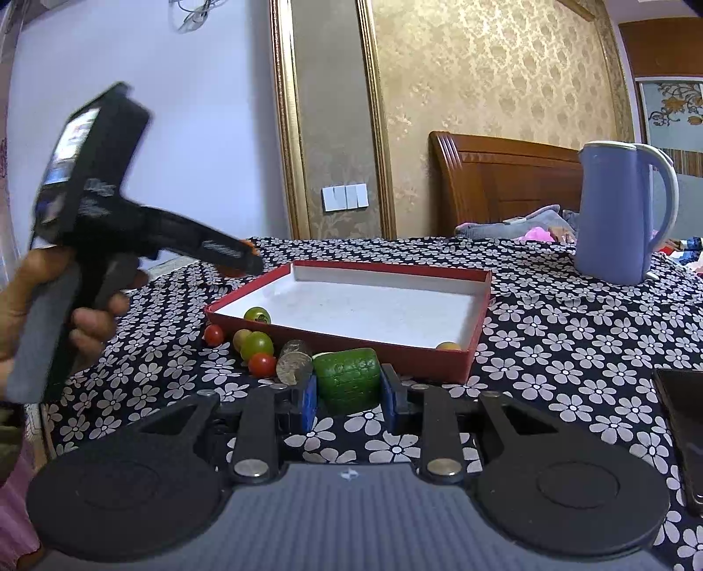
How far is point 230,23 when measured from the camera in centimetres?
92.3

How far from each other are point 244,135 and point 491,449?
1.283 m

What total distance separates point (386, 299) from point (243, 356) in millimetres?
202

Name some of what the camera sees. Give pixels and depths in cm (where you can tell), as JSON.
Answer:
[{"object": "blue kettle", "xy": [619, 210], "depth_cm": 37.9}, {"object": "red box", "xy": [480, 302]}, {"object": "flowered cloth", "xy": [571, 342], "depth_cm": 28.1}, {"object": "brown fruit", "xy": [294, 362]}, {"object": "dark phone", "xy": [685, 421]}, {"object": "green cut fruit", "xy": [349, 380], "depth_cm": 12.4}]

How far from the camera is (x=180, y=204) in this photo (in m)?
1.069

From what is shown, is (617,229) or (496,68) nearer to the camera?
(617,229)

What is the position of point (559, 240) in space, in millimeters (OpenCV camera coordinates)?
(739, -189, 976)

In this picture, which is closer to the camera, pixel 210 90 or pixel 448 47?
pixel 210 90

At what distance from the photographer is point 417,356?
264mm

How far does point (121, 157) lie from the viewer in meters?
0.131

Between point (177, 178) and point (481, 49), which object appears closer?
point (177, 178)

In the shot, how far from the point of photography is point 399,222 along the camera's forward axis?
1340 millimetres

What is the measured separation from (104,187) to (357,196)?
1145 millimetres

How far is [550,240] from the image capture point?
0.968m

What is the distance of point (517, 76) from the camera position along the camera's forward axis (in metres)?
1.342

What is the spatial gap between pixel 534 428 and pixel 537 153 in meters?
1.842

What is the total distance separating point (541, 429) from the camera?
67 mm

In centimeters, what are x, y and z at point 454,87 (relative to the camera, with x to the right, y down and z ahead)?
(49.1, -96.4, 126.0)
